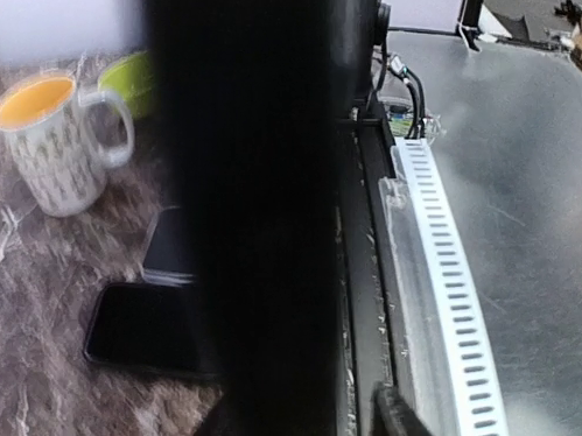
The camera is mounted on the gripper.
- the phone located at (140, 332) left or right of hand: Left
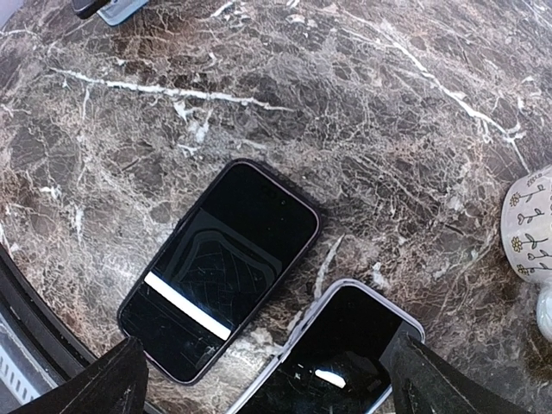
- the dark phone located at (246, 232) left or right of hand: Left
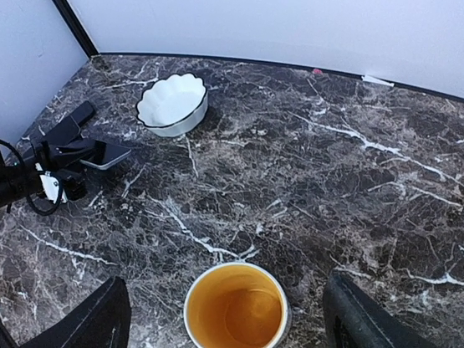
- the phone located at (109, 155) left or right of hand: Left
